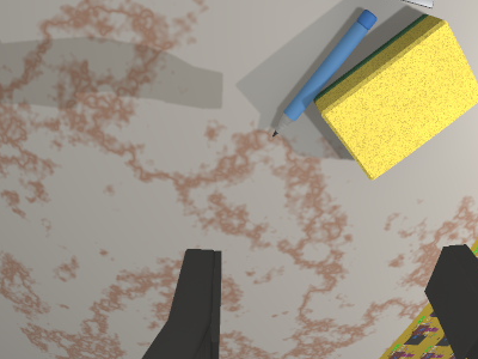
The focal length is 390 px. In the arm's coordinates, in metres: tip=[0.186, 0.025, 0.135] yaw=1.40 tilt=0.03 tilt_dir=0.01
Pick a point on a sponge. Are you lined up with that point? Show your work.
Sponge: at (400, 95)
Going straight down, the gripper lands at: (285, 115)
Offset right in the image ~ 0.065 m
Offset up in the image ~ 0.024 m
Image right, in the arm's axes = (cos(yaw), sin(yaw)) = (cos(1.40), sin(1.40)) = (0.170, 0.985)
Image up, in the arm's axes = (-sin(yaw), cos(yaw)) = (-0.985, 0.170)
Move = offset right * image right + offset up * image up = 0.065 * (0.170, 0.985) + 0.024 * (-0.985, 0.170) = (-0.013, 0.068) m
New position = tip + move = (0.186, 0.025) + (-0.013, 0.068) = (0.173, 0.093) m
Length of the move = sqrt((-0.013)**2 + 0.068**2) = 0.069 m
Lined up (within 0.02 m)? 0.069 >= 0.02, so no
